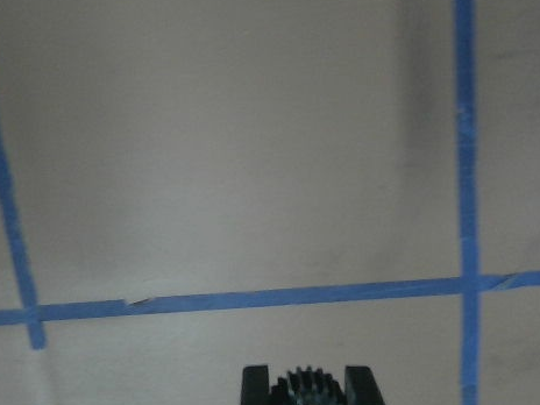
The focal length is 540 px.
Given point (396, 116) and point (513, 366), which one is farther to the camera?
point (513, 366)

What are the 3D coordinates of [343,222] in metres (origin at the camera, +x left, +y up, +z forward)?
(-0.039, -0.011, 0.285)

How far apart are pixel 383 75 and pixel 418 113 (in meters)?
0.026

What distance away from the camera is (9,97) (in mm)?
275

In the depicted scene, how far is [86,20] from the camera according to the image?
0.866 ft

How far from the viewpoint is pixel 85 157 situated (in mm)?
281

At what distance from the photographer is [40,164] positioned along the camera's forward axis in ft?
0.929

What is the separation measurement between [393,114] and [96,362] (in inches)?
8.49

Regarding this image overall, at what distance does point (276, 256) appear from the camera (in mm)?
291

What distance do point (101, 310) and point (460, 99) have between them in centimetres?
22.1

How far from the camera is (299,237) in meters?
0.288

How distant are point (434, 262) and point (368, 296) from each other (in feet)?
0.130

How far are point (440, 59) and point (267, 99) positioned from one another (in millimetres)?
86

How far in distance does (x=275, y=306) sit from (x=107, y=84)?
14.7 centimetres

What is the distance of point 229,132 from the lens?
0.275 meters

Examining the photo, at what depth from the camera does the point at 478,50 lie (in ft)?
0.858

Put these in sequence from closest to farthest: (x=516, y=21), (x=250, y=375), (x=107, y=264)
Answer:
1. (x=250, y=375)
2. (x=516, y=21)
3. (x=107, y=264)

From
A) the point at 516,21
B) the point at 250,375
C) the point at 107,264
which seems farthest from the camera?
the point at 107,264

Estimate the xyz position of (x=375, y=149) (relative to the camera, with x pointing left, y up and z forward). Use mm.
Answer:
(-53, 27, 275)

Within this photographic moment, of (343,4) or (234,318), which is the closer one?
(343,4)

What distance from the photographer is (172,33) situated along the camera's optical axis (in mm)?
264

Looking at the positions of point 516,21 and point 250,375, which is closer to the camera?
point 250,375

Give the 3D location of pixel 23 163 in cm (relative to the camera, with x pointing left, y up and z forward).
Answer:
(12.9, 2.0, 28.3)
